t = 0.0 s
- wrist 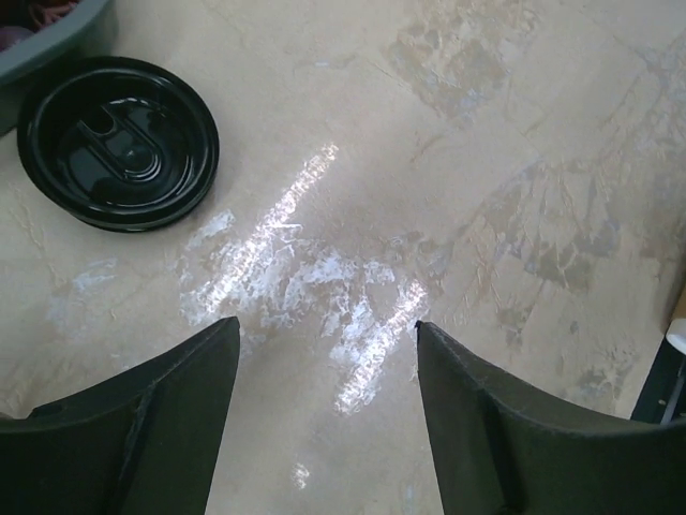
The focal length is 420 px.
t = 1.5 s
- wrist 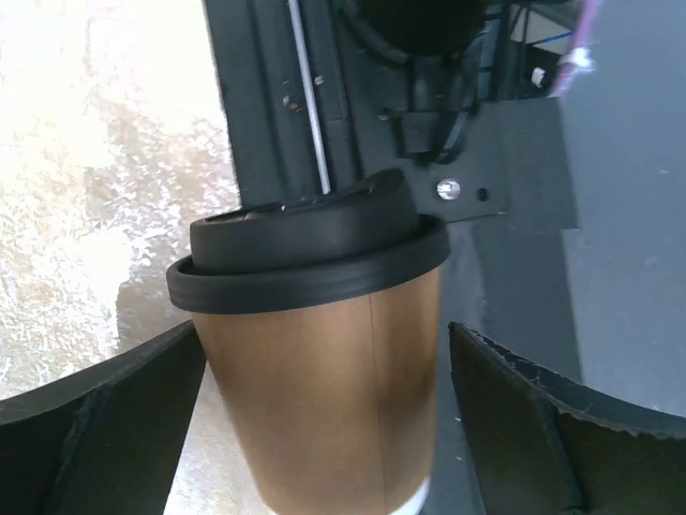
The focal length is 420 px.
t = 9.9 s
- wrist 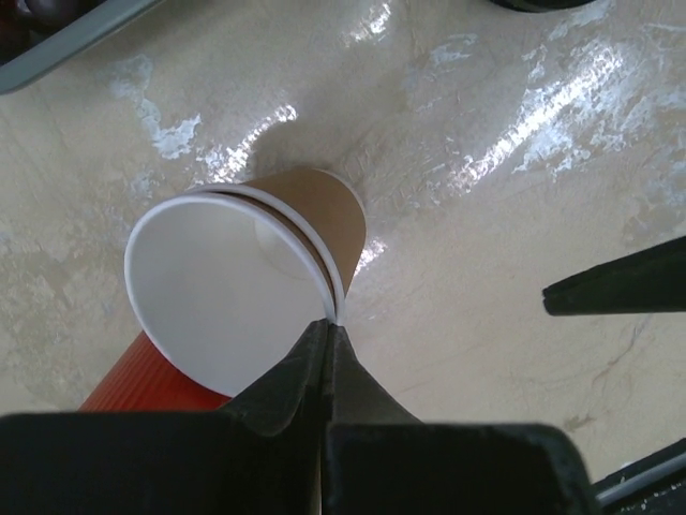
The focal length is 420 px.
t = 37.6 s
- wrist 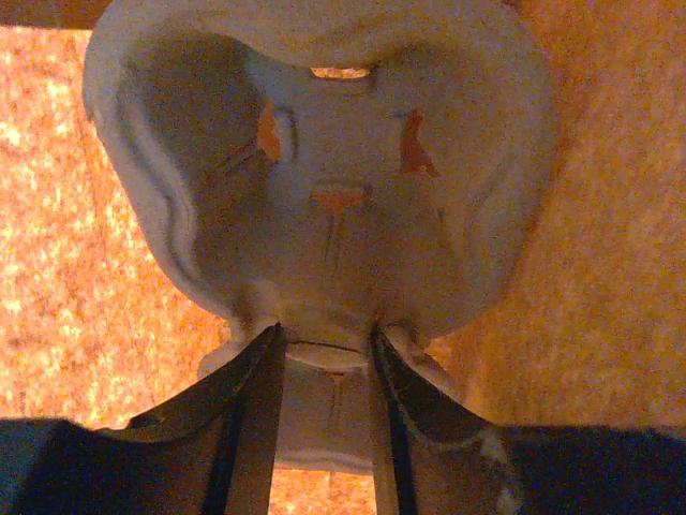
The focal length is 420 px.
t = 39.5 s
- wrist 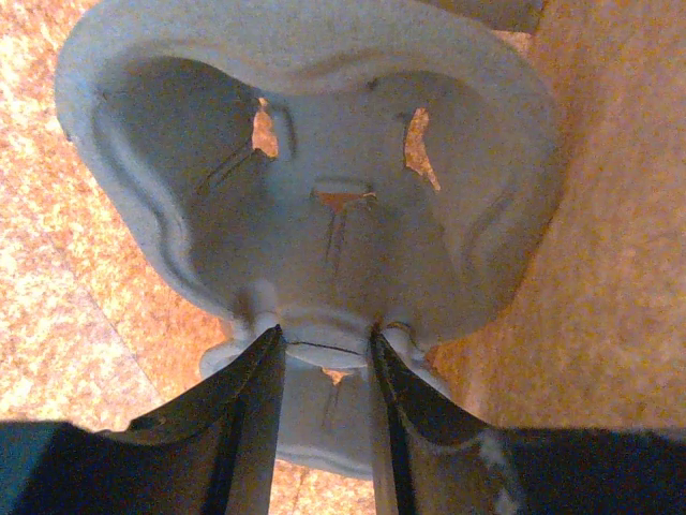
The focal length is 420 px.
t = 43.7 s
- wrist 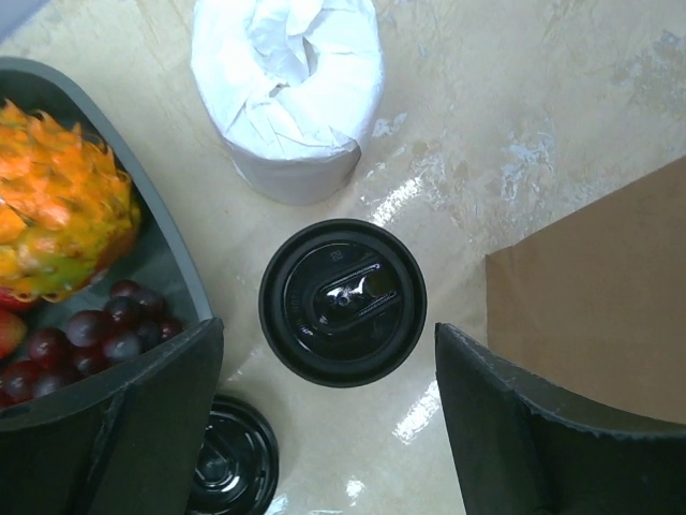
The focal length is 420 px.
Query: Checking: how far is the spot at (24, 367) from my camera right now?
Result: I'd estimate 232 mm.
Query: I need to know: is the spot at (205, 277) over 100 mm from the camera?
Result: yes
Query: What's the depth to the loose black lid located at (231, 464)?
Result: Depth: 279 mm.
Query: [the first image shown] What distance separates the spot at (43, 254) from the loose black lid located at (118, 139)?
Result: About 75 mm apart.
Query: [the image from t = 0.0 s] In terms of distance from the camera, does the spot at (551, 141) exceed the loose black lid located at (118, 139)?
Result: yes
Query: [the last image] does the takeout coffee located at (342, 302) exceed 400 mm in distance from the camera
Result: no
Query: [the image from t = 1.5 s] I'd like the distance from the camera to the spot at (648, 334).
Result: Roughly 227 mm from the viewpoint.
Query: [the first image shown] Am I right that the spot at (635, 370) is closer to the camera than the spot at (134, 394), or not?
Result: no
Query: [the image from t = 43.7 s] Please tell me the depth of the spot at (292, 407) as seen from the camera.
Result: I'd estimate 305 mm.
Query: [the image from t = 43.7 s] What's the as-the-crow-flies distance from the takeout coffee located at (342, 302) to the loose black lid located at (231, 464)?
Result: roughly 155 mm
